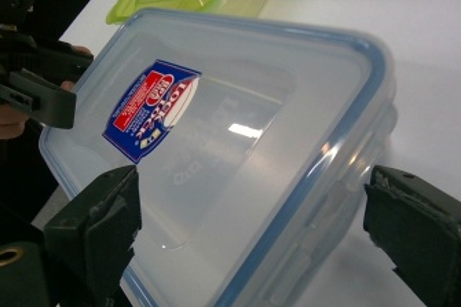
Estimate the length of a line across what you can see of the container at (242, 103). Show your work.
Actual size ≈ 12.0 cm
Opposite edges: (122, 282), (305, 27)
Size in pixels = √((305 − 122)² + (282 − 27)²) = 314 px
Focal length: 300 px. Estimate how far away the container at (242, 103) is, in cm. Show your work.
Depth = focal length × actual size / size in pixels = 300 × 12.0 / 314 = 11.5 cm
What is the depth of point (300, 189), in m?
0.090
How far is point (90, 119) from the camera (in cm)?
17.8
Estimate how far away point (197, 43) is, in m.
0.152
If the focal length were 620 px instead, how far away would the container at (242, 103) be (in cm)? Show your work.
Depth = focal length × actual size / size in pixels = 620 × 12.0 / 314 = 23.7 cm
